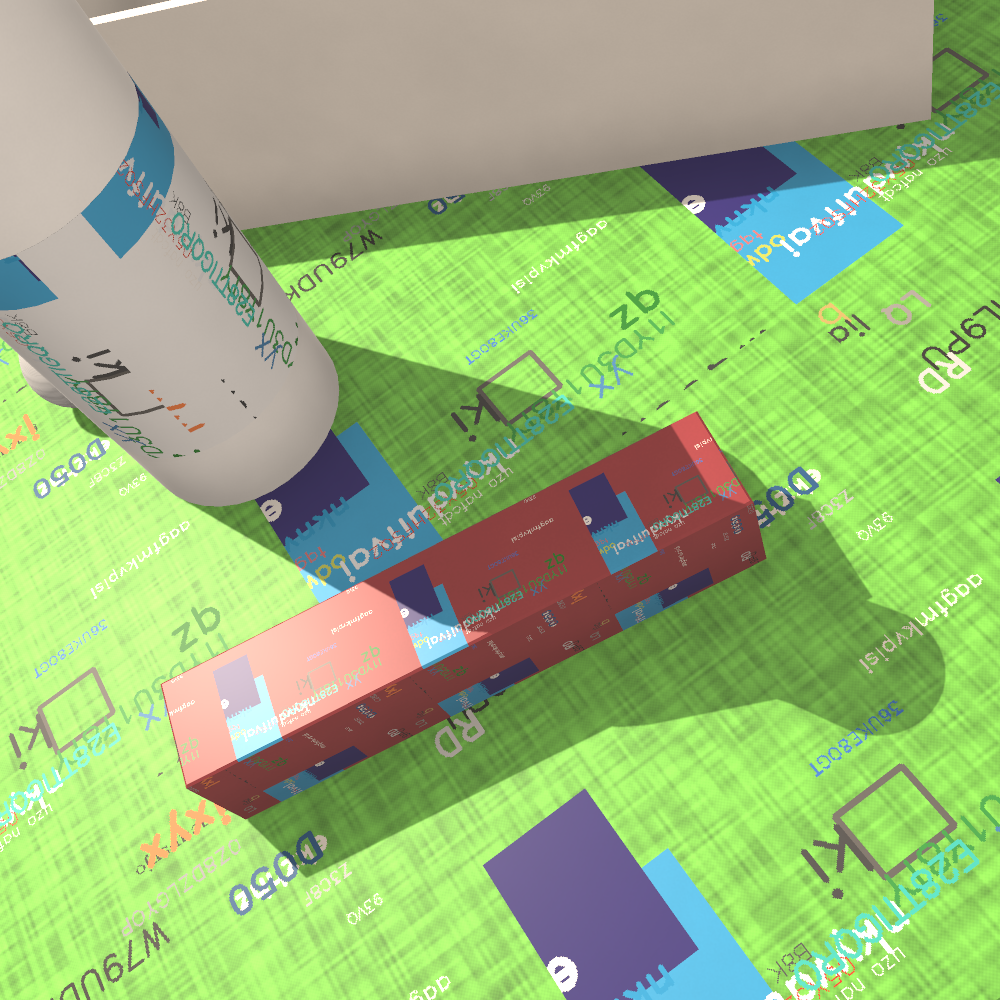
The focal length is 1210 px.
How much distance separates the camera from the box at (x=463, y=620), in cm? Number only.
Answer:
38
Which is at less depth: point (x=59, y=362) or point (x=155, y=490)?
Answer:
point (x=59, y=362)
From this vantage point, how far off is point (x=58, y=935), in cm? Number only.
Answer:
42
From the viewpoint of this shot, is point (x=892, y=25) under 60 cm away? Return a boolean.
Answer:
true
i need the depth for point (x=463, y=562)
(in cm) Number only.
Answer:
39
